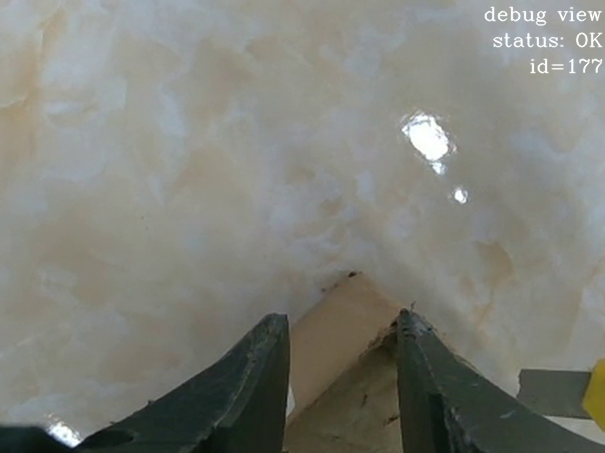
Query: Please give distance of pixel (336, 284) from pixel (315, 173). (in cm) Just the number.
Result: 4.7
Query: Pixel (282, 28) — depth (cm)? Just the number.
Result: 24.4
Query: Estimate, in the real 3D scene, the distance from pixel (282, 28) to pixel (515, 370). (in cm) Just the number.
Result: 17.7
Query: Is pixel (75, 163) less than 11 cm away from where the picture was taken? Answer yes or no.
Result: No
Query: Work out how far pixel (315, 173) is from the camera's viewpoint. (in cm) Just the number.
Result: 24.7
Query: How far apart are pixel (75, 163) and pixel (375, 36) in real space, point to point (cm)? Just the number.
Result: 13.1
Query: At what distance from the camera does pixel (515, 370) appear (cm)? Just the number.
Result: 25.6
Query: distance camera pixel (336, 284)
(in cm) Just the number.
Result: 24.2
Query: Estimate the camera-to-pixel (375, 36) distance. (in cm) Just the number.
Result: 24.7
